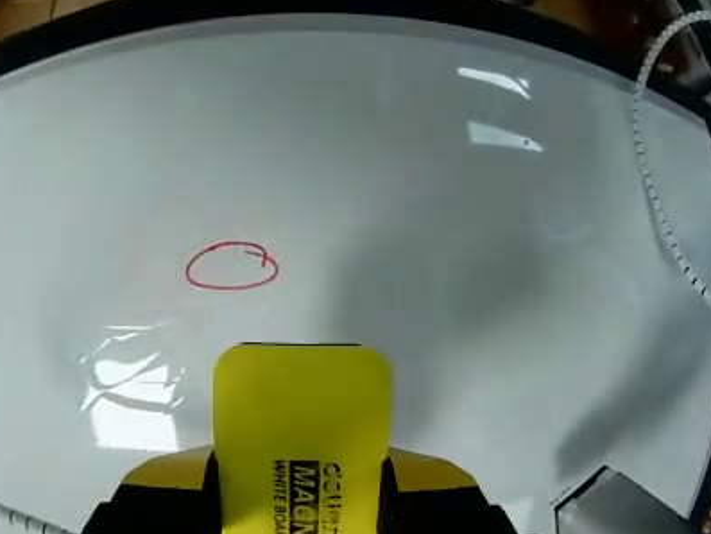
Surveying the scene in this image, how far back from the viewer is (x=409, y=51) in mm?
211

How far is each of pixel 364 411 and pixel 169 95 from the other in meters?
0.20

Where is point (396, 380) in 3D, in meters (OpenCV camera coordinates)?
(0.024, 0.062, 0.200)

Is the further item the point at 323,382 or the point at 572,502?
the point at 572,502

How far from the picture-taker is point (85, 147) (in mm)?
178

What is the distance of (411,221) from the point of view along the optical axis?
20.5 centimetres

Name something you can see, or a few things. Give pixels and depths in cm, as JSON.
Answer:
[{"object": "whiteboard", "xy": [523, 262], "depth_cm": 21.6}, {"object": "eraser", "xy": [303, 427], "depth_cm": 8.7}]

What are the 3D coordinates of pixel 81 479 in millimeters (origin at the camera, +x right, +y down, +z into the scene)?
(-171, 136, 165)

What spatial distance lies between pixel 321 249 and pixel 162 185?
0.10 m

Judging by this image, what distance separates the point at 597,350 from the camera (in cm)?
22.5

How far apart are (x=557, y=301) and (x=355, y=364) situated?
18.3 centimetres

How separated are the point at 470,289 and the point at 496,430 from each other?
9.1 centimetres

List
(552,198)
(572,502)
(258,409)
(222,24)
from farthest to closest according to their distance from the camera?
(552,198) → (222,24) → (572,502) → (258,409)

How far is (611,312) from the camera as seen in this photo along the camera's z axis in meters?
0.23

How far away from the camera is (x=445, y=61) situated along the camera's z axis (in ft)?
0.70

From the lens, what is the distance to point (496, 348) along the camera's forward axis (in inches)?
8.29

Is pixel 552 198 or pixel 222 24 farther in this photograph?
pixel 552 198

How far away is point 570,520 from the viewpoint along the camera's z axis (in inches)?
6.15
